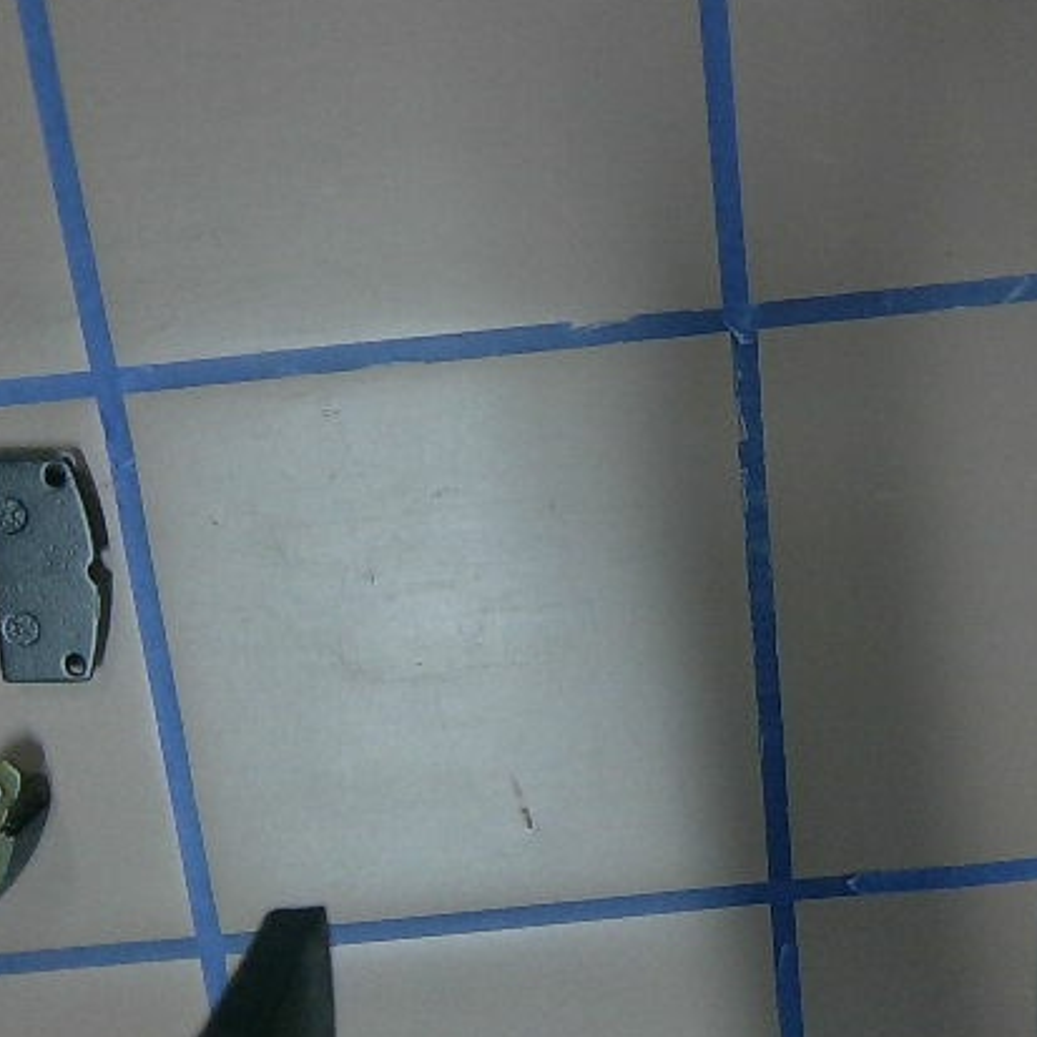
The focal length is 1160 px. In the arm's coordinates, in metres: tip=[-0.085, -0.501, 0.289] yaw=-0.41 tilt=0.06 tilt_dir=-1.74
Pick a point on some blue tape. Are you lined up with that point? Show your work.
Blue tape: at (177, 767)
Spot straight below the gripper: (615, 526)
Error right in the picture ≈ -0.180 m
Error up in the picture ≈ -0.096 m
Picture right, in the arm's axes = (cos(yaw), sin(yaw)) = (cos(-0.41), sin(-0.41)) = (0.917, -0.399)
Picture up, in the arm's axes = (-sin(yaw), cos(yaw)) = (0.399, 0.917)
Move = error right · picture right + error up · picture up = -0.180 · (0.917, -0.399) + (-0.096) · (0.399, 0.917) = (-0.203, -0.016) m
Goal = tip + move = (-0.085, -0.501) + (-0.203, -0.016) = (-0.288, -0.517) m
Distance to move = √((-0.203)² + (-0.016)²) = 0.204 m
Lined up (within 0.02 m)? 0.204 ≥ 0.02, so no
